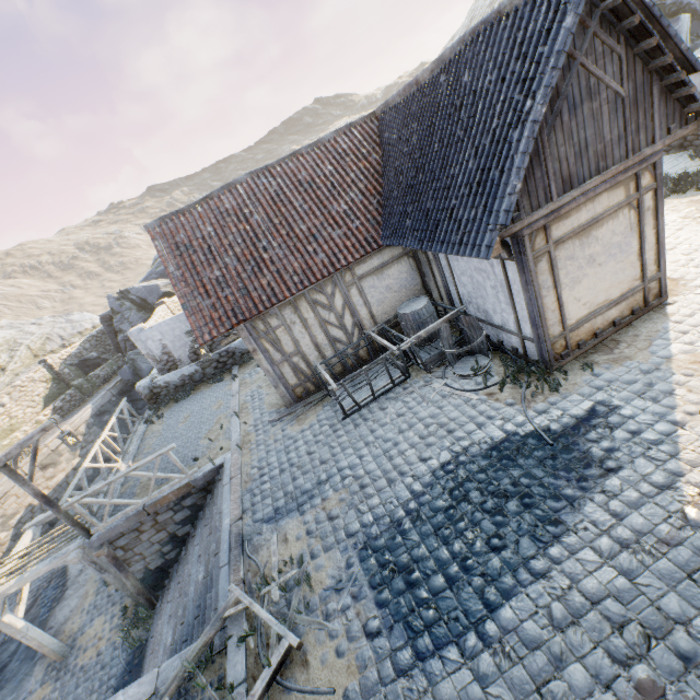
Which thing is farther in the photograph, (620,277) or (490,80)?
(620,277)

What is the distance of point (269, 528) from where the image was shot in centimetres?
677

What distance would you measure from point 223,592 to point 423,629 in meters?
3.56

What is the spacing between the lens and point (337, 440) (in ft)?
26.7

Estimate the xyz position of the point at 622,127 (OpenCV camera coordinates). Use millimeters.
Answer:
(4489, -3662, 5758)

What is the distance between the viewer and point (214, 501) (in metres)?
8.75

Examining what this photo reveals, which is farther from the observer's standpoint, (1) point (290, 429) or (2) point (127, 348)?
(2) point (127, 348)

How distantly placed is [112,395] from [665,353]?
25.3 meters

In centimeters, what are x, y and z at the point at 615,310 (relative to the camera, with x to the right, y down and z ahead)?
(532, -80, 702)

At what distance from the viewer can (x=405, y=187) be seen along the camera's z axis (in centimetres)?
845

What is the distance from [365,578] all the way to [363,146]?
1089cm

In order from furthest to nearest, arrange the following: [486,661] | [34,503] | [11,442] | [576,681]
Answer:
[11,442]
[34,503]
[486,661]
[576,681]

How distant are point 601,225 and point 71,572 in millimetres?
20253

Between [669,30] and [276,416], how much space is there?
34.7 ft

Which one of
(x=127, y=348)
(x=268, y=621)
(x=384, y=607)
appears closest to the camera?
(x=384, y=607)

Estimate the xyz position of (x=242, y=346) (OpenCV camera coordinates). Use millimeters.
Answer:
(-4605, -164, 14961)

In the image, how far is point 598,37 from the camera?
5133 millimetres

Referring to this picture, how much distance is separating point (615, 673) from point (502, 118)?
23.1ft

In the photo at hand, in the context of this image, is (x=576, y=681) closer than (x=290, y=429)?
Yes

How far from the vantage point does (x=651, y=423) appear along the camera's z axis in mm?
5273

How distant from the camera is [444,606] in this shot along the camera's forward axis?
14.6 ft

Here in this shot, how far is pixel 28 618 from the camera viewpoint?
1254 centimetres

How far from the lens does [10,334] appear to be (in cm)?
2761
